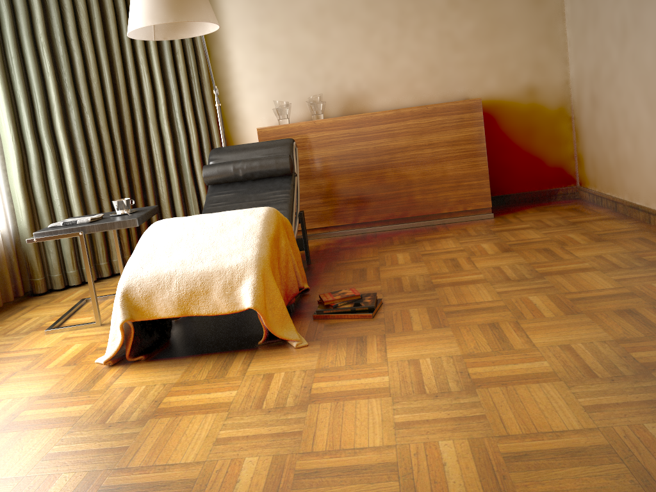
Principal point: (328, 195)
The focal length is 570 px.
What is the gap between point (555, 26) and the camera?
4.43 m

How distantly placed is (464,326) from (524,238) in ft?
4.76

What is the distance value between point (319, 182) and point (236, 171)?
0.91 metres

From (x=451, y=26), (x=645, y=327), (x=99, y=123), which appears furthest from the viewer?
(x=451, y=26)

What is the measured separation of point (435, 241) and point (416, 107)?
3.42 ft

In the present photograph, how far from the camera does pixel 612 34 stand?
3658 mm

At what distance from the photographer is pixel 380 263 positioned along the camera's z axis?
11.0 ft

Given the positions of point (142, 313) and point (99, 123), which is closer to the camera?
point (142, 313)

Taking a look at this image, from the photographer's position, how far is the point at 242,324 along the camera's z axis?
2.61 m

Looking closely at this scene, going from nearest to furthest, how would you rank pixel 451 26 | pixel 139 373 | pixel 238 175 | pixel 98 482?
pixel 98 482 < pixel 139 373 < pixel 238 175 < pixel 451 26

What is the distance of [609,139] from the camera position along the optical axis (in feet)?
12.8

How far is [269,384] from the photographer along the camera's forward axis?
196 cm

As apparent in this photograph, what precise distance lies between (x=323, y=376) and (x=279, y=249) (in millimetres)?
752

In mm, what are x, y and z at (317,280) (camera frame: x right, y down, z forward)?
(-60, 480, 3189)

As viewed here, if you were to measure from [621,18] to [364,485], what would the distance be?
10.8 feet

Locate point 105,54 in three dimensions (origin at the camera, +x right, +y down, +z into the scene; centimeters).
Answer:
(-155, -98, 393)

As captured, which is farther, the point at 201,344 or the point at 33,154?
the point at 33,154

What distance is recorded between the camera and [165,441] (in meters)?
1.68

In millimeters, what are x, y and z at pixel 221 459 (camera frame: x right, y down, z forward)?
(-289, 720, 1544)

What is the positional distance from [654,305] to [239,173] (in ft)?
7.64

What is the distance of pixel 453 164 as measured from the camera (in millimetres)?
4192

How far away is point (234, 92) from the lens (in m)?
4.67

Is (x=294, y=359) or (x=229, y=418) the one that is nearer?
(x=229, y=418)
